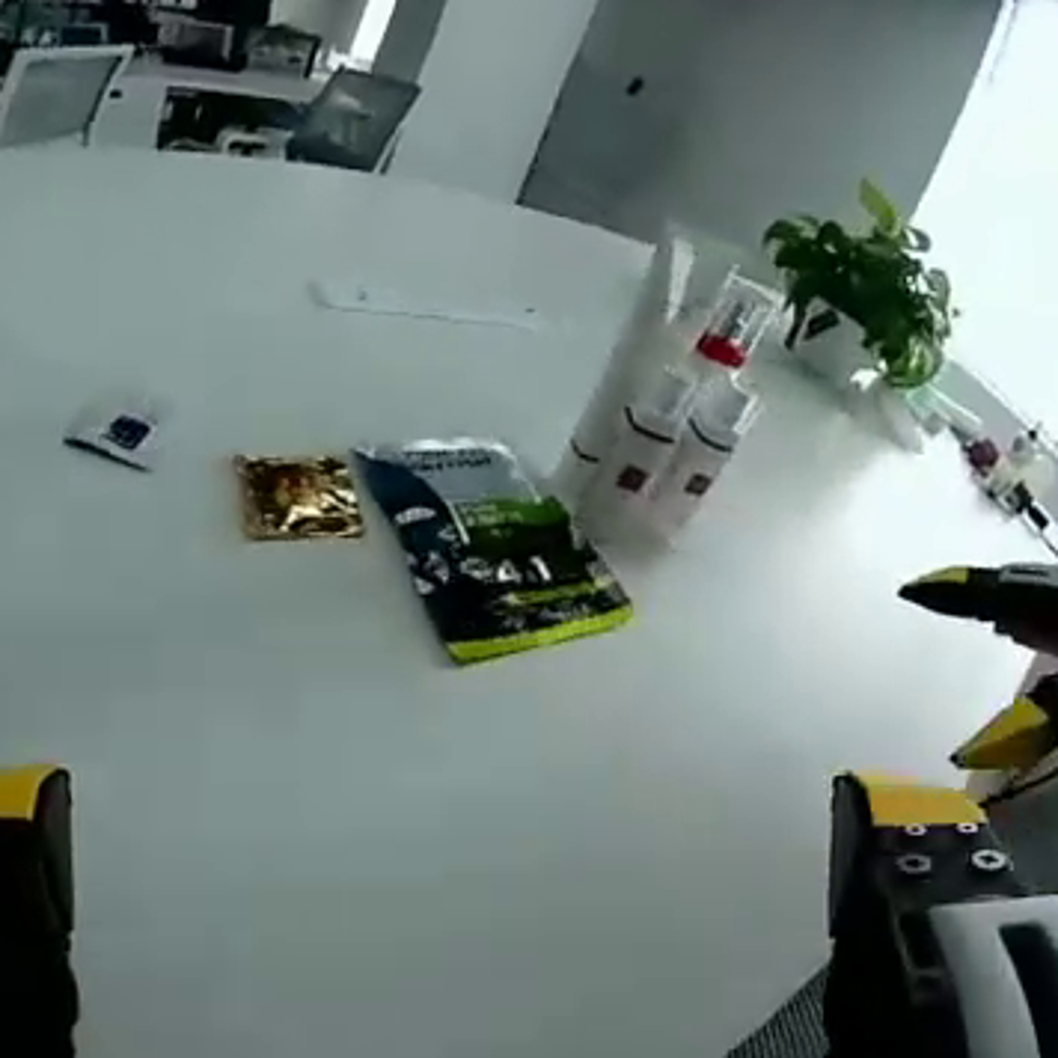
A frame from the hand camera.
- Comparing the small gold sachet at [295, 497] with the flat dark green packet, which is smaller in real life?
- the small gold sachet
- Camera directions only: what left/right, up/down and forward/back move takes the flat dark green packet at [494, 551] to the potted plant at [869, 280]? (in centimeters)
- 65.1 cm to the right, 38.4 cm up, 47.8 cm forward
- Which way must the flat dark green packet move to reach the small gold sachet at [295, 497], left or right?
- left
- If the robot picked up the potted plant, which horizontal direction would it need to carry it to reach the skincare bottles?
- left
